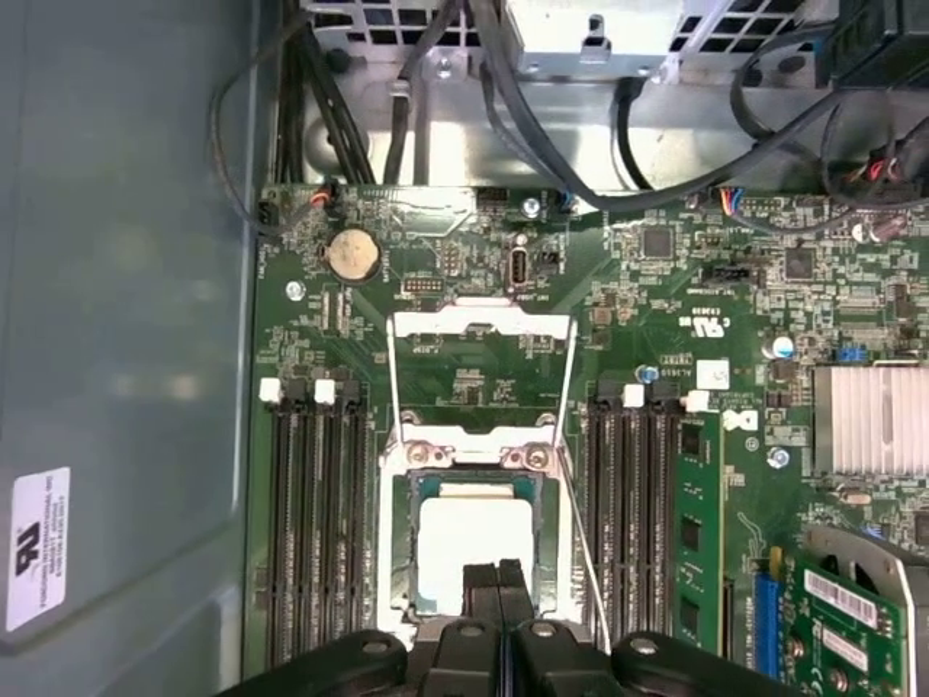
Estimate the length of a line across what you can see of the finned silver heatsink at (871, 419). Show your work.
Real size ≈ 4.1 cm
Edges: (871, 368), (871, 474)
Size in the image = 474 - 368 = 106 px
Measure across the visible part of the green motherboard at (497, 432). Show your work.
Real size ≈ 22.4 cm
Edges: (251, 430), (814, 436)
Size in the image = √((814 - 251)² + (436 - 430)²) = 563 px
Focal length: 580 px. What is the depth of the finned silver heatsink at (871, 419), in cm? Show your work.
Depth = focal length · real size / size in the image = 580 · 4.1 / 106 = 22.4 cm
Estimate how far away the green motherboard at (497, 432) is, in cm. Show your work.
Depth = focal length · real size / size in the image = 580 · 22.4 / 563 = 23.1 cm
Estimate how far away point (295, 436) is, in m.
0.226
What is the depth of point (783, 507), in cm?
22.7
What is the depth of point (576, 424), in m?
0.229
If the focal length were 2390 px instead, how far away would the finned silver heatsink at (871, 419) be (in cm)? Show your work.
Depth = focal length · real size / size in the image = 2390 · 4.1 / 106 = 92.4 cm
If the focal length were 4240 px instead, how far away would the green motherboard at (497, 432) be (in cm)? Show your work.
Depth = focal length · real size / size in the image = 4240 · 22.4 / 563 = 168.7 cm
